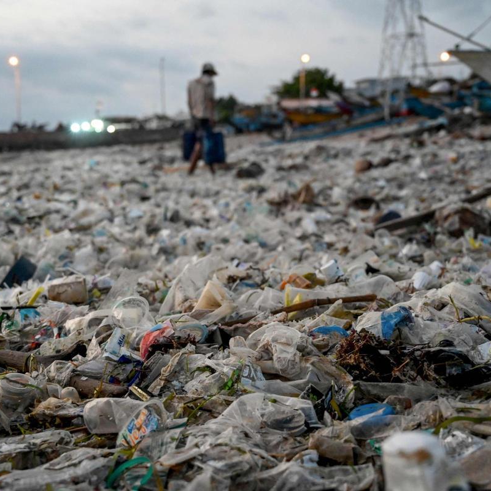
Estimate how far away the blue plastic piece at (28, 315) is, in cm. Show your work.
Opposite edges: (19, 315), (40, 315)
Actual size ≈ 10.5 cm
Apparent size = 40 - 19 = 21 px
Focal length ≈ 550 px
Distance = focal length · actual size / apparent size = 550 · 10.5 / 21 = 275.0 cm
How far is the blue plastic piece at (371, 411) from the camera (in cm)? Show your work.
Opposite edges: (348, 415), (394, 409)
Actual size ≈ 14.1 cm
Apparent size = √((394 - 348)² + (415 - 409)²) = 46 px
Distance = focal length · actual size / apparent size = 550 · 14.1 / 46 = 168.6 cm
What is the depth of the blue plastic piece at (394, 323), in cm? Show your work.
Opposite edges: (389, 309), (389, 339)
Actual size ≈ 11.5 cm
Apparent size = 339 - 309 = 30 px
Distance = focal length · actual size / apparent size = 550 · 11.5 / 30 = 210.8 cm
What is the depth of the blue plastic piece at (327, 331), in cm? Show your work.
Opposite edges: (310, 330), (349, 334)
Actual size ≈ 15.3 cm
Apparent size = √((349 - 310)² + (334 - 330)²) = 39 px
Distance = focal length · actual size / apparent size = 550 · 15.3 / 39 = 215.8 cm
